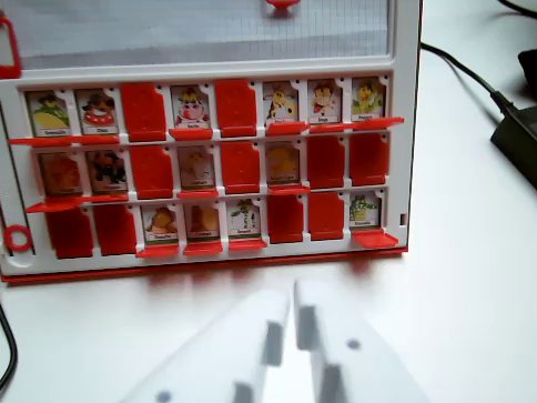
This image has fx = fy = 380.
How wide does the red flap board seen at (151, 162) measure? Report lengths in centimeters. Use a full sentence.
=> The red flap board seen at (151, 162) measures 3 cm across.
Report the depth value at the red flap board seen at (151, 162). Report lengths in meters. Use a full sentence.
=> From the viewpoint of this photo, the red flap board seen at (151, 162) is 0.27 m away.
